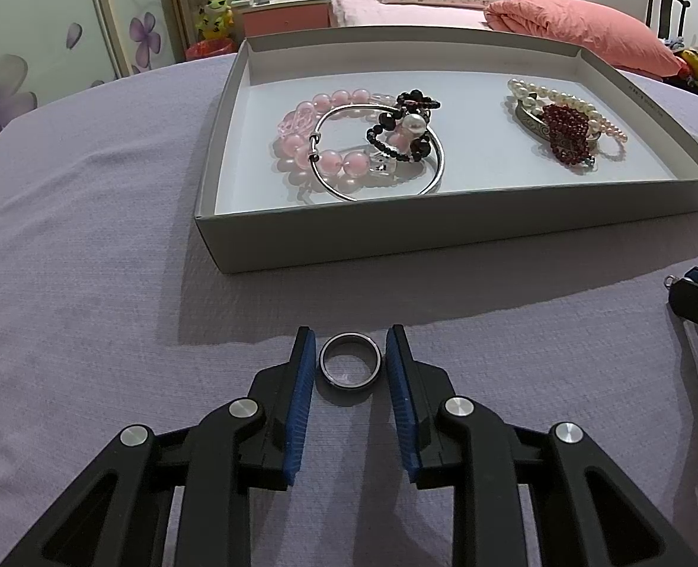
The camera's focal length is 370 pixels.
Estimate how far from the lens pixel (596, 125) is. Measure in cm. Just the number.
19.0
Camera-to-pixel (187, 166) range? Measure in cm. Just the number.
19.1
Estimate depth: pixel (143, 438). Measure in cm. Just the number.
6.6
